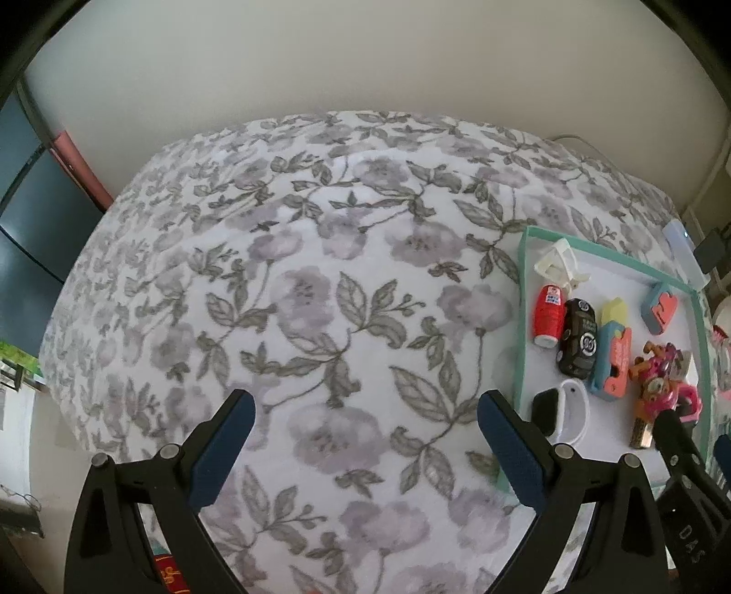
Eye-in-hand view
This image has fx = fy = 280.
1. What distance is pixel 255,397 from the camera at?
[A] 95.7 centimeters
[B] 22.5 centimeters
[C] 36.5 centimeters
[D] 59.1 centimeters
B
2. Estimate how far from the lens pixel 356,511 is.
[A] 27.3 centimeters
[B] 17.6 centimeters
B
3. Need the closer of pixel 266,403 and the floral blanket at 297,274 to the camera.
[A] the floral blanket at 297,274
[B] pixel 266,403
B
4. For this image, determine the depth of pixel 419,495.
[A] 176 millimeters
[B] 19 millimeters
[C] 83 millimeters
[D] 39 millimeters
A
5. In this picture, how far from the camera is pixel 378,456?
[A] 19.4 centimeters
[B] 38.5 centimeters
A
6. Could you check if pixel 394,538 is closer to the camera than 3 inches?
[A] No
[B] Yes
A
